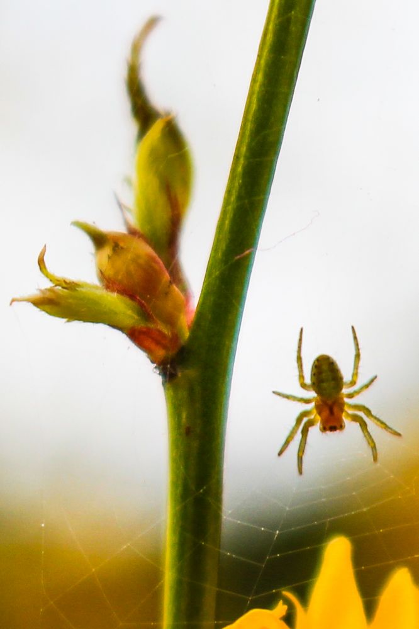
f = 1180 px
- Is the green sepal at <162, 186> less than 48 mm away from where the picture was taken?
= Nope.
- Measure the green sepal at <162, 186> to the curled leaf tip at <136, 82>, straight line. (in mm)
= 8
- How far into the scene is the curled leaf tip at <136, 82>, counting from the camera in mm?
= 85
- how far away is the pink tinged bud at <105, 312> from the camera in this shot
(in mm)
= 84
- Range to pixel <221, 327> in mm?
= 83
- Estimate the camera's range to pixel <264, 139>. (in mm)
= 80
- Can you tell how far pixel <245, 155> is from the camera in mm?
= 81
